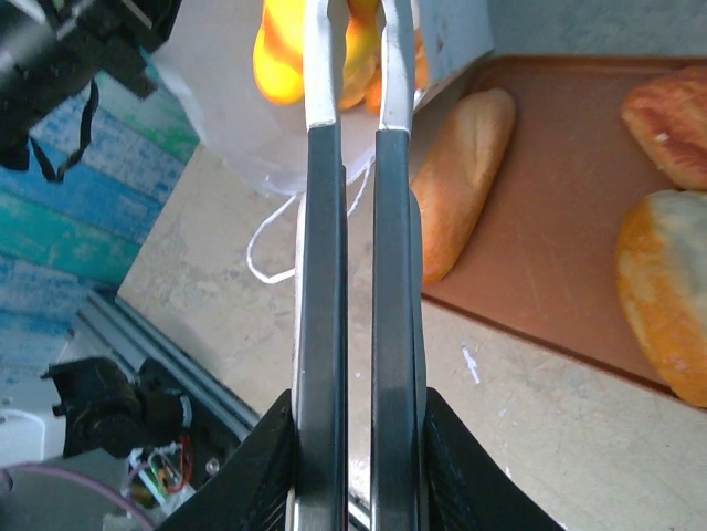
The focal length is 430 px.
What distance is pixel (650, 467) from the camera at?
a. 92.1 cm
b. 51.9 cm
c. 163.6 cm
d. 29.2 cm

d. 29.2 cm

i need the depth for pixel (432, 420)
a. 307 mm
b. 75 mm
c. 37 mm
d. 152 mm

b. 75 mm

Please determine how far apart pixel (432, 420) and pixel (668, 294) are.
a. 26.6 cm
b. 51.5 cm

a. 26.6 cm

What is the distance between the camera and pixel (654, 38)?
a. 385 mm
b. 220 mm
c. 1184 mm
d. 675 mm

a. 385 mm

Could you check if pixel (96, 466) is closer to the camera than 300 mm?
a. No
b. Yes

a. No

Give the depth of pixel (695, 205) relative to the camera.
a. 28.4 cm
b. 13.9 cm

a. 28.4 cm

